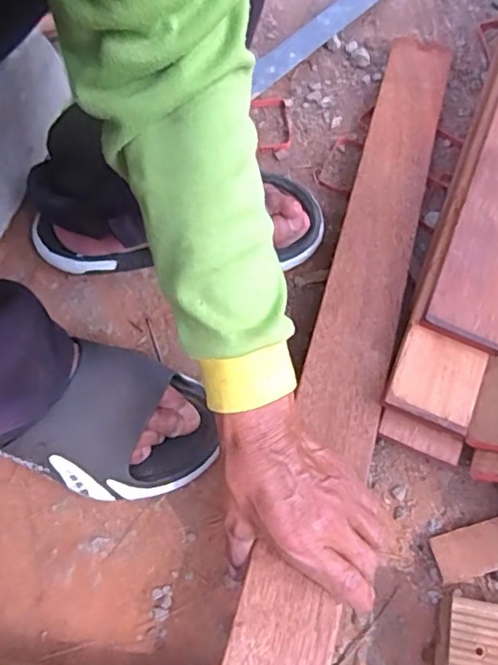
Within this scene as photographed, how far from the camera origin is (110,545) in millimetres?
439

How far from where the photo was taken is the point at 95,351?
43.9cm

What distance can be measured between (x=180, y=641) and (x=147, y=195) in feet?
1.020

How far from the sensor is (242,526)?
363 mm

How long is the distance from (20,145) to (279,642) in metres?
0.464

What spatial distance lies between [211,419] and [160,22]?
0.285 m

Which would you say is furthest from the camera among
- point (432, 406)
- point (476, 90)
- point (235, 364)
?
point (476, 90)

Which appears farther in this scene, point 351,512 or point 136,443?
point 136,443

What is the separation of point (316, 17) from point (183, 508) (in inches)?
21.53

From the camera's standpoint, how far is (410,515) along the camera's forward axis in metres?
0.434

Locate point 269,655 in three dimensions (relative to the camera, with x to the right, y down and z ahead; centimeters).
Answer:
(1.3, 19.9, 34.7)

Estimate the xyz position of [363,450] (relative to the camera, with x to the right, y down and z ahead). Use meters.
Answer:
(0.083, 0.086, 0.404)

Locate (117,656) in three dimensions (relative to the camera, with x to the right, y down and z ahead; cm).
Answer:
(-9.1, 22.9, 40.9)

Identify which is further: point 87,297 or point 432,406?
point 87,297

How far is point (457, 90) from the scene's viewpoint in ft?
1.983

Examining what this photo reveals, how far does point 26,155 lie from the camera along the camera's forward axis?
1.831 feet

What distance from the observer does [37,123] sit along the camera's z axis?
56.1 centimetres

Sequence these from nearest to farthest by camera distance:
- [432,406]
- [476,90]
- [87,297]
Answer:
[432,406], [87,297], [476,90]

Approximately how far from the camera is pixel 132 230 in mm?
473

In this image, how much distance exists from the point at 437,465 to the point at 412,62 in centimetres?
42.6

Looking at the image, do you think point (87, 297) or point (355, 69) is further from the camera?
point (355, 69)

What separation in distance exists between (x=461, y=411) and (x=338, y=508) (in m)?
0.123

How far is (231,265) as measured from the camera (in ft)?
1.050
